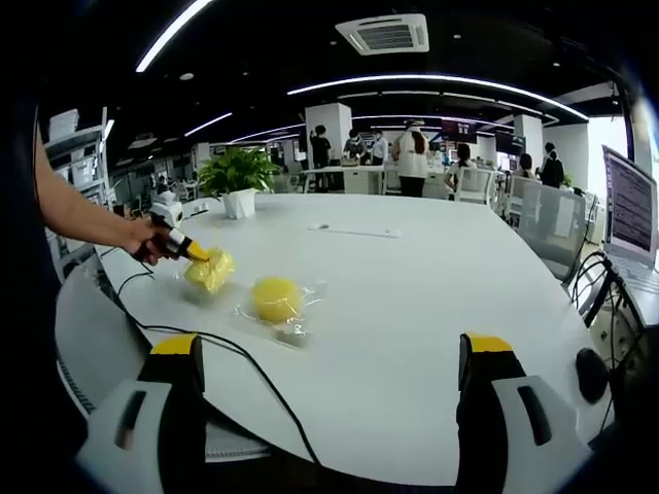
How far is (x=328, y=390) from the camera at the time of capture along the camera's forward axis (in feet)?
0.659

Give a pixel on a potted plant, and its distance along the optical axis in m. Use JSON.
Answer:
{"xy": [238, 183], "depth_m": 0.853}

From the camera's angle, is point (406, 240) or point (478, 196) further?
point (478, 196)

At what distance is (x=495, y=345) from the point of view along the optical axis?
7.4cm

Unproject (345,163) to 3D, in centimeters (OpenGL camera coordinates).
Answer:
(25.4, 142.8, -366.2)

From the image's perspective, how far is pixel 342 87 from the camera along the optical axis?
4015mm

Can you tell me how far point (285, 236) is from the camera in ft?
2.267

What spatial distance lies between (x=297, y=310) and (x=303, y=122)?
6.026 m

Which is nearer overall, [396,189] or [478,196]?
[478,196]

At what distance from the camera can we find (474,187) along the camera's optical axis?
1973 millimetres

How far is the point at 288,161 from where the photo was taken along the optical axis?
5.494 m

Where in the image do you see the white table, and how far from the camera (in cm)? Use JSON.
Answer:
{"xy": [412, 298], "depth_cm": 35.3}

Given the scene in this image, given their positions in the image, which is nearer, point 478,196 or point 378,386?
point 378,386

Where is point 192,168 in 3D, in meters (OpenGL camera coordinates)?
(-4.002, 2.173, -5.055)

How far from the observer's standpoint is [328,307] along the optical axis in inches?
13.81

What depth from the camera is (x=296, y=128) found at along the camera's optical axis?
5.342 meters

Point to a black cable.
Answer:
(266, 378)

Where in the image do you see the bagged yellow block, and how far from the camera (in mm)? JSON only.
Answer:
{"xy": [275, 298], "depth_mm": 313}

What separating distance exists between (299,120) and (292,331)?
19.859 ft

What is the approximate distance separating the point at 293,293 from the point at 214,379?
7.06 inches

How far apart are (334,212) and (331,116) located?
4945mm
